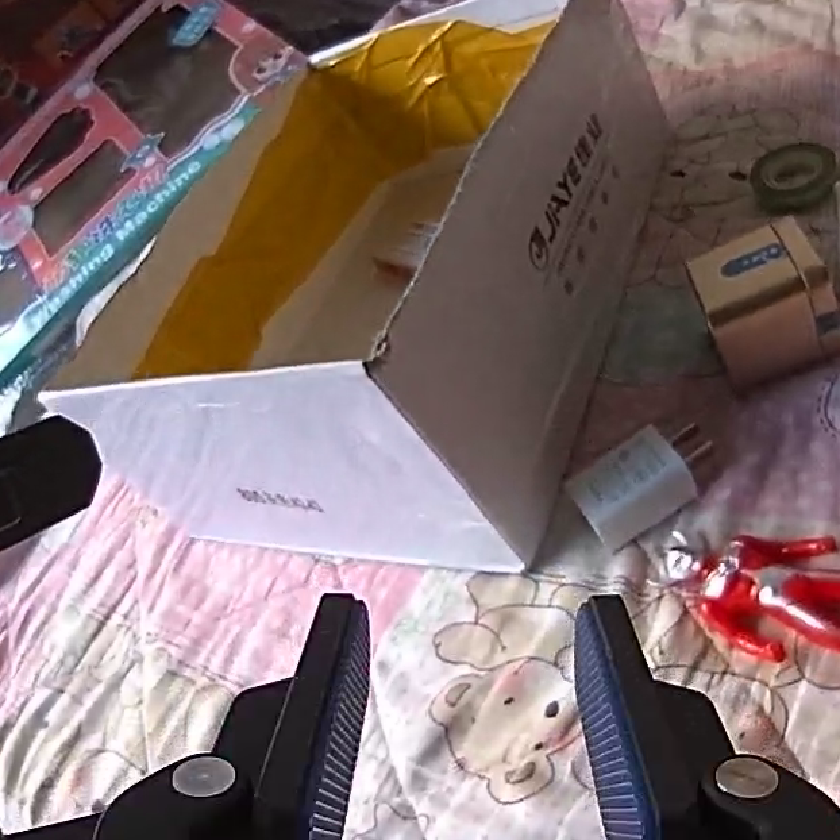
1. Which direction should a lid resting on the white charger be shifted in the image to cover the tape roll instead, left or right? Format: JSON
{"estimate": "right"}
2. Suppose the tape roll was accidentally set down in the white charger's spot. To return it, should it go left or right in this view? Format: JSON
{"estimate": "right"}
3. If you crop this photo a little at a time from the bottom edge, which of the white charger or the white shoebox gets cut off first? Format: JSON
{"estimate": "the white charger"}
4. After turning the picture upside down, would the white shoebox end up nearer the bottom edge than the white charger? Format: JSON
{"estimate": "yes"}
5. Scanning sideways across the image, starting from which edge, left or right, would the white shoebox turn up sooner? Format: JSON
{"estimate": "right"}
